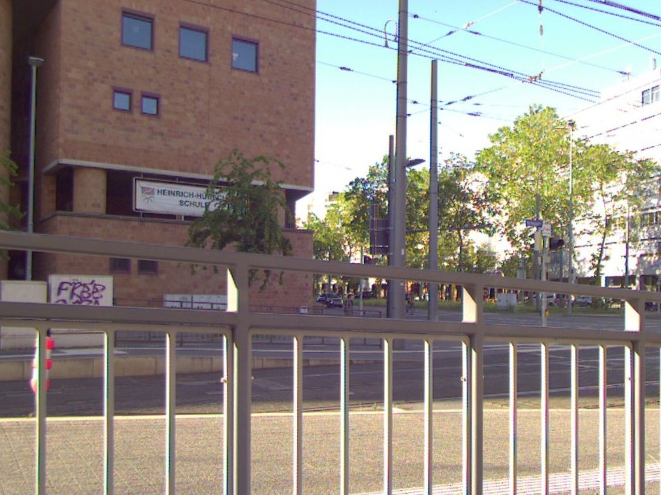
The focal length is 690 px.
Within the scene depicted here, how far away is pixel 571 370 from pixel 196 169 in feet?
74.7

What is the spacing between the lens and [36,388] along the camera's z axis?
30.6 ft

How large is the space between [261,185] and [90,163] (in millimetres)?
7623

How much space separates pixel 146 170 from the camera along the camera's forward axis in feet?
102

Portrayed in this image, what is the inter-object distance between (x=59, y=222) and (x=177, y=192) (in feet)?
17.3

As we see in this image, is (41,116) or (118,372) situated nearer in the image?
(118,372)

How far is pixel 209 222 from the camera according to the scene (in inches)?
1007

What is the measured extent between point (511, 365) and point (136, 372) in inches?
264

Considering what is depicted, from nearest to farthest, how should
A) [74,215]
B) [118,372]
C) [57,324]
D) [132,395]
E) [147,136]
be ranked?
[132,395] < [118,372] < [57,324] < [74,215] < [147,136]

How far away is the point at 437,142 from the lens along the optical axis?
30.9 m

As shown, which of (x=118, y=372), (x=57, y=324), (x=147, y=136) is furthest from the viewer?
(x=147, y=136)

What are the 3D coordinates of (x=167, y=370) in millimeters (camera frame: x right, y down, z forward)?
(-2680, 1953, 11326)

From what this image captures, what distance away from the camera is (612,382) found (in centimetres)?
1019

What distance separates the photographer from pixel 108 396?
866 cm

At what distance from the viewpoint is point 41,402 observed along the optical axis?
26.3 feet

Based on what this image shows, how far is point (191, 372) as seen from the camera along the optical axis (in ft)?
37.0

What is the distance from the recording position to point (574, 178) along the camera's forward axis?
61.7 meters

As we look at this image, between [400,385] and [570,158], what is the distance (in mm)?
60787

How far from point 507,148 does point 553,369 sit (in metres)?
62.2

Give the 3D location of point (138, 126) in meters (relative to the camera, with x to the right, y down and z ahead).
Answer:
(-8.27, -4.99, 30.13)

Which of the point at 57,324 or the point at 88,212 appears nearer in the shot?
the point at 57,324

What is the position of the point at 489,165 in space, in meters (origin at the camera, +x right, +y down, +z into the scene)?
(14.29, -7.06, 62.33)

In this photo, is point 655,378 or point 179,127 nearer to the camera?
point 655,378
